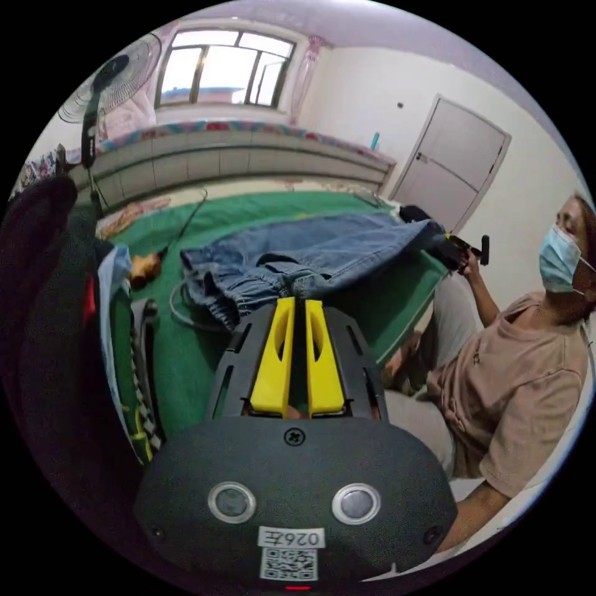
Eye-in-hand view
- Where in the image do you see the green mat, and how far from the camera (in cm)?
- (186, 366), 22.1 centimeters
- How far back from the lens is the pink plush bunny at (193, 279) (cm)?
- No pink plush bunny visible.
